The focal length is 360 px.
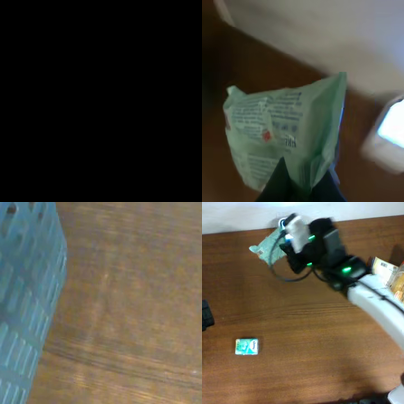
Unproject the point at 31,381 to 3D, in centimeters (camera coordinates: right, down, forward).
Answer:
(-7.2, 8.2, 39.3)

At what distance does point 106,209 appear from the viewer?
46.7 centimetres

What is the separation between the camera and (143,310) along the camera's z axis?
0.406m

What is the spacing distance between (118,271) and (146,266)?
0.111ft

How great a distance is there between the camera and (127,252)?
0.437 meters

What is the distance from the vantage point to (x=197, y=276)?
408 mm

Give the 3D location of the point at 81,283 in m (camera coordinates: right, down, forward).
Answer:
(-0.022, -0.023, 0.433)

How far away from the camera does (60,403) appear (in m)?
0.387

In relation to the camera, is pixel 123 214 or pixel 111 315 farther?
pixel 123 214

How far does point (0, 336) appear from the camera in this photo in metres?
0.280

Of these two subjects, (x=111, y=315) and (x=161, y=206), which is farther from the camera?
(x=161, y=206)

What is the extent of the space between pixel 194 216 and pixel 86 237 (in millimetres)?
138

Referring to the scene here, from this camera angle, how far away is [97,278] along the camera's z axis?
1.419 feet

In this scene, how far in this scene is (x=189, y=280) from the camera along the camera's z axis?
40.8 cm

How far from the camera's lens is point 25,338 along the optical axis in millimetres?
341

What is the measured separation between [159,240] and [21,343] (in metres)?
0.208

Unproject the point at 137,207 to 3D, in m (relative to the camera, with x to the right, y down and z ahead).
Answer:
(0.048, -0.122, 0.459)

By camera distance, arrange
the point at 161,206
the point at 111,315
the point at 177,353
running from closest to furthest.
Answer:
the point at 177,353
the point at 111,315
the point at 161,206

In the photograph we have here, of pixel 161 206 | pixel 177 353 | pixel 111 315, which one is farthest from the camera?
pixel 161 206

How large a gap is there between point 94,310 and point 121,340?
4.8 centimetres

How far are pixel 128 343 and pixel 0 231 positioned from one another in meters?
0.203

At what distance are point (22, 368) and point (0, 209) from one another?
0.552 feet
